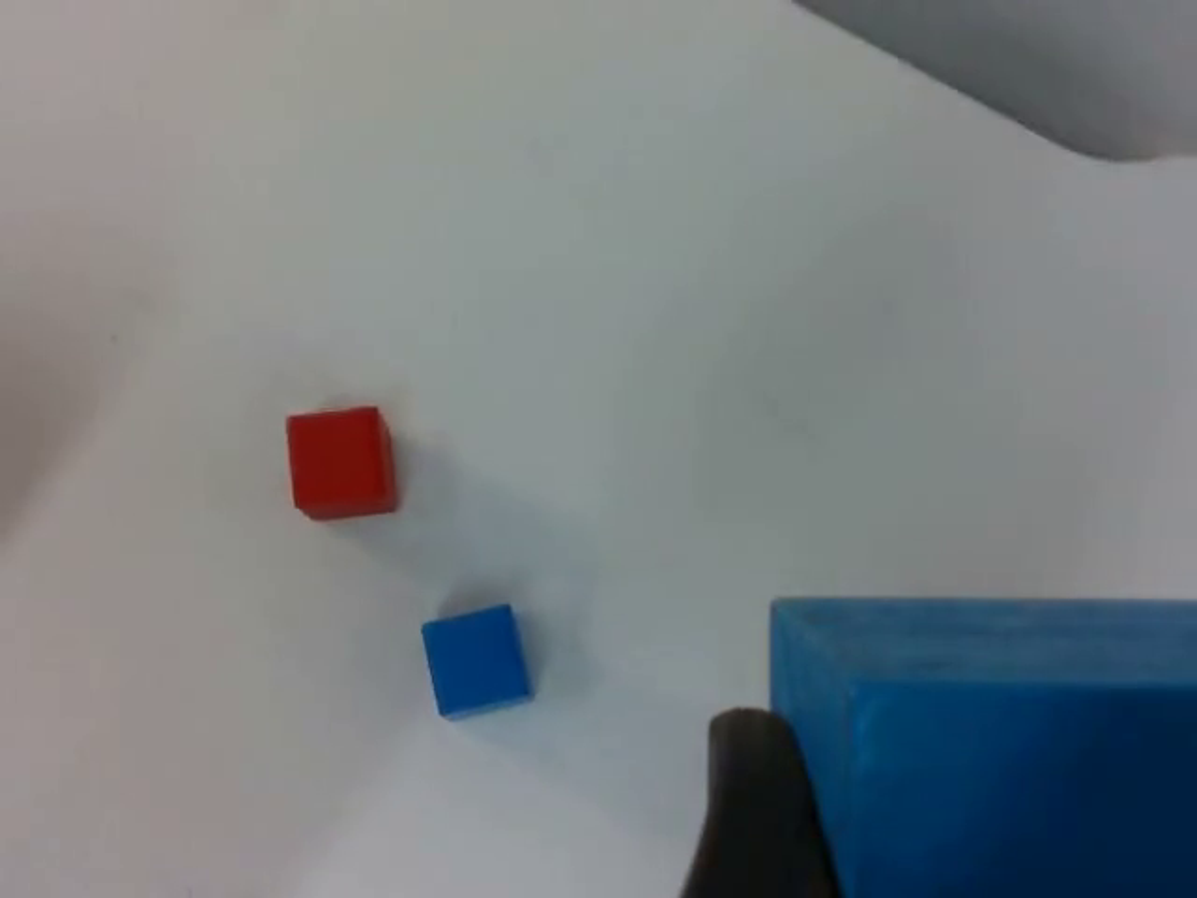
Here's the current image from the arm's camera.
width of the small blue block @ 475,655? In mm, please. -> It's about 28 millimeters across.
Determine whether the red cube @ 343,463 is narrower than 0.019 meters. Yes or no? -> No.
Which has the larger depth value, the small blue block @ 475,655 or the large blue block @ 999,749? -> The small blue block lies farther out.
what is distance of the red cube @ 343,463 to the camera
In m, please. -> 0.361 meters.
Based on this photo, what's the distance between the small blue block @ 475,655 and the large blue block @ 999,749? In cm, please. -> They're about 27.3 centimeters apart.
